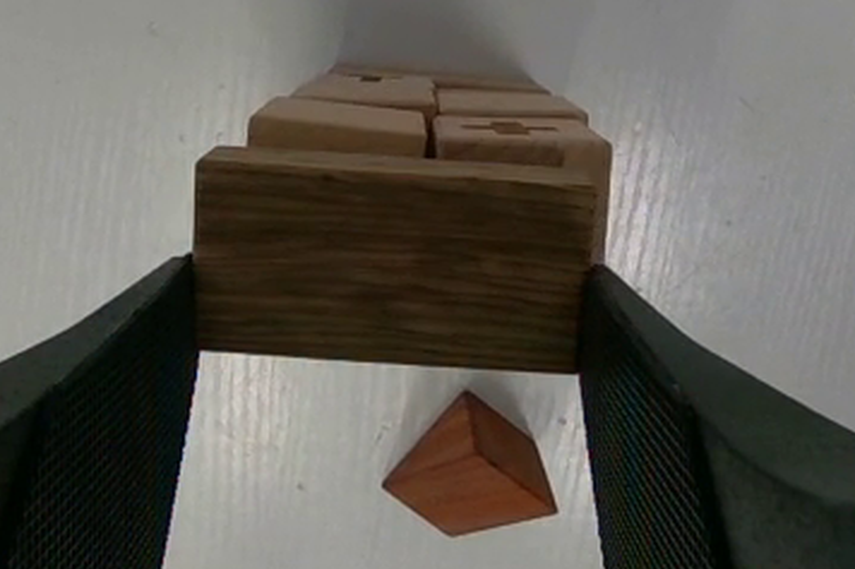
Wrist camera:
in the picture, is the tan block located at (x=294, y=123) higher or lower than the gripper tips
The tan block located at (x=294, y=123) is higher in the picture.
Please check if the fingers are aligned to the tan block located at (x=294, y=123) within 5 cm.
Yes.
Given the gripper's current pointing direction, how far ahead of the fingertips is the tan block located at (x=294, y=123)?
About 2.3 cm, forward only.
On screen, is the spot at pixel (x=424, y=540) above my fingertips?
No.
